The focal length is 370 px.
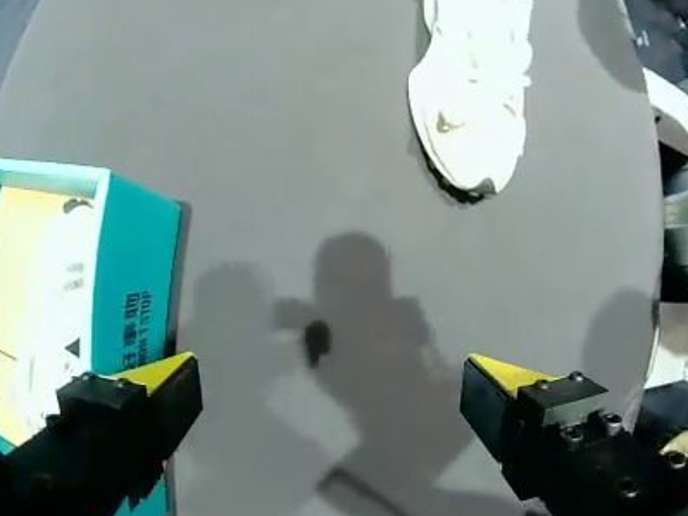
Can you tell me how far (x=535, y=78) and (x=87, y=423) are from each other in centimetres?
49.0

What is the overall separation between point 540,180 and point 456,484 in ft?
1.17

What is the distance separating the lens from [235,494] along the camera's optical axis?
328mm

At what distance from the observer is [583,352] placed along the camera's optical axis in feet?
1.17

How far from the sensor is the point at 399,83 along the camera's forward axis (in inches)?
13.75

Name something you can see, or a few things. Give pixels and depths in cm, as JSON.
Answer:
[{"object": "shoe", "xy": [473, 78], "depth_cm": 27.4}]

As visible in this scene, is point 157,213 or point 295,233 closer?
point 157,213

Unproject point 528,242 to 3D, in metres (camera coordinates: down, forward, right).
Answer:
(-0.014, 0.355, 0.197)

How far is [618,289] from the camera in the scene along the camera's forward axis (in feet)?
1.19

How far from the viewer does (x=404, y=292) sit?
0.34 metres

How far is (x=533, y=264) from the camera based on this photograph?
1.166 feet

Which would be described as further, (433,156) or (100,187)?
(433,156)

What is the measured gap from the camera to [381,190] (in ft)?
1.13

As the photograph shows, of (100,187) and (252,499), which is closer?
(100,187)

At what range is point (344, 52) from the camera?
0.34m

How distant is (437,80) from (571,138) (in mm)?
202

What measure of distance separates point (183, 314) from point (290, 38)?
30.8 cm

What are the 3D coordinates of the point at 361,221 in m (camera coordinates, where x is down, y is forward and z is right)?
(-0.034, 0.343, 0.016)
